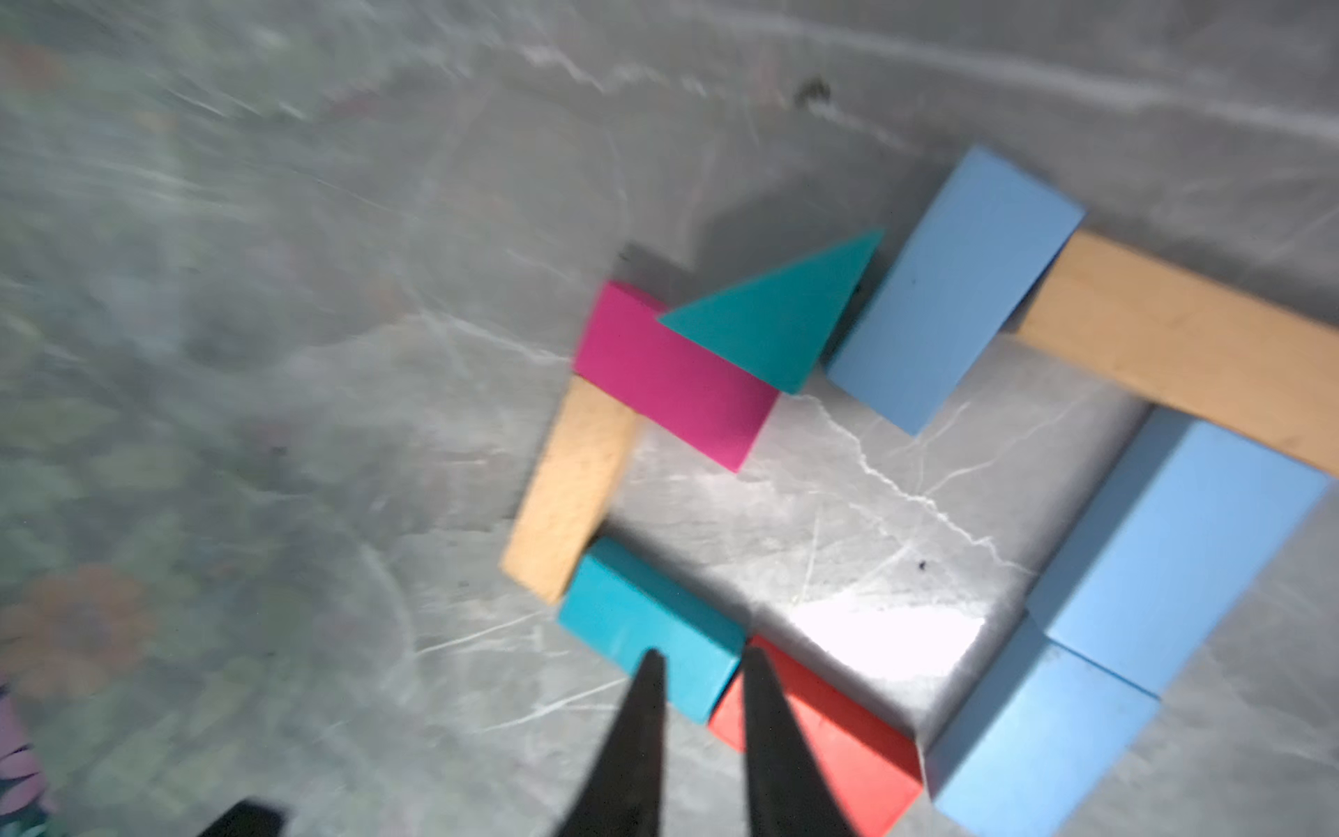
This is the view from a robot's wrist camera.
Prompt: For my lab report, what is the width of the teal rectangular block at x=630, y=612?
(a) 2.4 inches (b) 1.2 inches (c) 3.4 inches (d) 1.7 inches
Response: b

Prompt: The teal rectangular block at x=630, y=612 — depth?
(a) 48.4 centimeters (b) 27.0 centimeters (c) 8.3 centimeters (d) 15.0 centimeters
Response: d

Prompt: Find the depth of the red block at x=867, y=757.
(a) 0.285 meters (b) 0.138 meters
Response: b

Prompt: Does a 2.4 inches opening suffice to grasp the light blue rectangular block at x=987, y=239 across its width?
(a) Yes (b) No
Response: a

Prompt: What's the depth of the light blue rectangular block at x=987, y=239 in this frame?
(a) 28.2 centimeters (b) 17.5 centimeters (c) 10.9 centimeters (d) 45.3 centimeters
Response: c

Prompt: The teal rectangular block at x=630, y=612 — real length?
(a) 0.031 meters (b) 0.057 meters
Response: b

